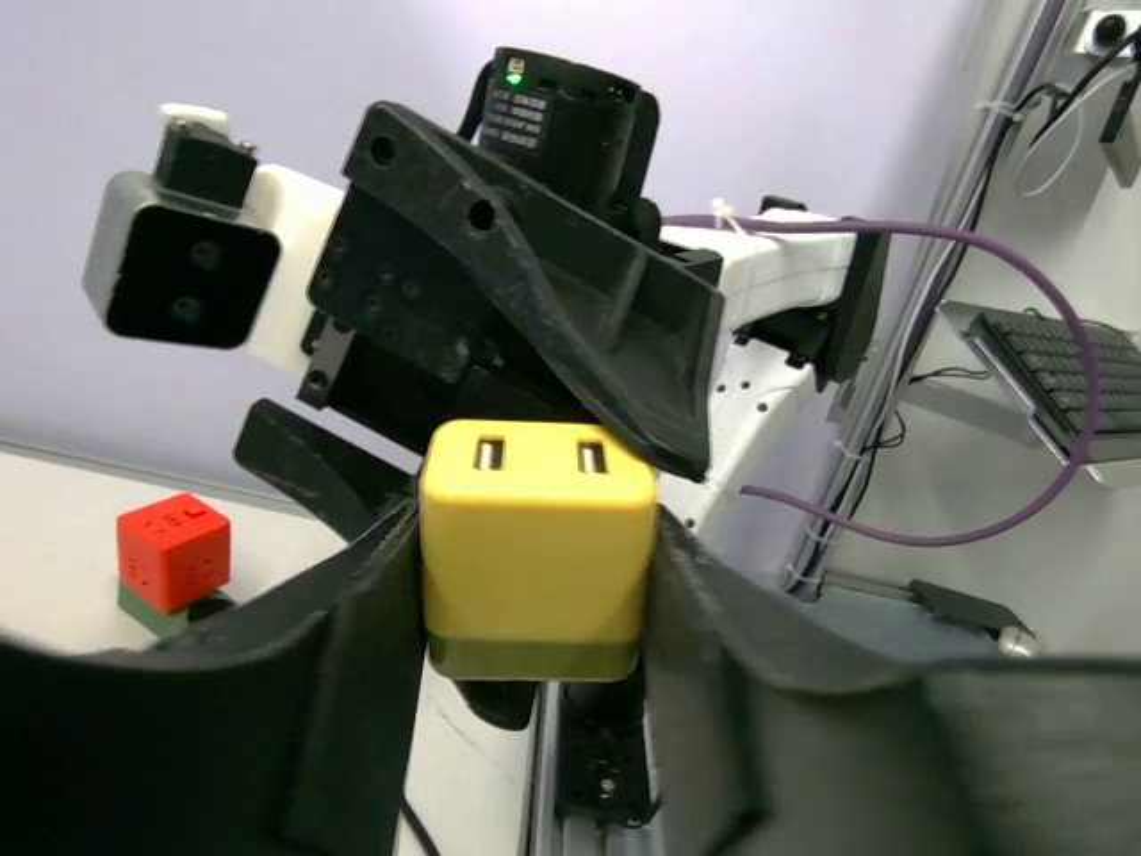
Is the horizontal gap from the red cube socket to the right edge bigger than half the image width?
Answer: Yes
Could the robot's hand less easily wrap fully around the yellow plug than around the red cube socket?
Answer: No
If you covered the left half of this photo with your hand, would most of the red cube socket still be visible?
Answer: No
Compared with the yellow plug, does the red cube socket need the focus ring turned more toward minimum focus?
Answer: No
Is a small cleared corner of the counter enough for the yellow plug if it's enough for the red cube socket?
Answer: Yes
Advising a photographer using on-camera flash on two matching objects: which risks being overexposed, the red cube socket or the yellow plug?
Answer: The yellow plug
